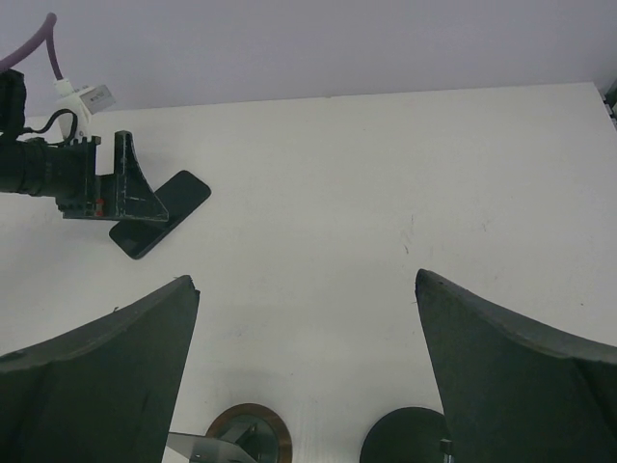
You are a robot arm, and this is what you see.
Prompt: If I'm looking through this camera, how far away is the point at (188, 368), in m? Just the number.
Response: 0.427

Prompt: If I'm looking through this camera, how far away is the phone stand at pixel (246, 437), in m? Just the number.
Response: 0.355

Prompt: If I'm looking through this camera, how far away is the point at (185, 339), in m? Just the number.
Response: 0.134

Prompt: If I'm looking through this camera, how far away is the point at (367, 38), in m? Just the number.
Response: 0.529

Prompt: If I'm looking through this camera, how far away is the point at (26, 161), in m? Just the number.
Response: 0.378

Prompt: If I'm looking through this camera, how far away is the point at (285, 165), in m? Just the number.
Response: 0.559

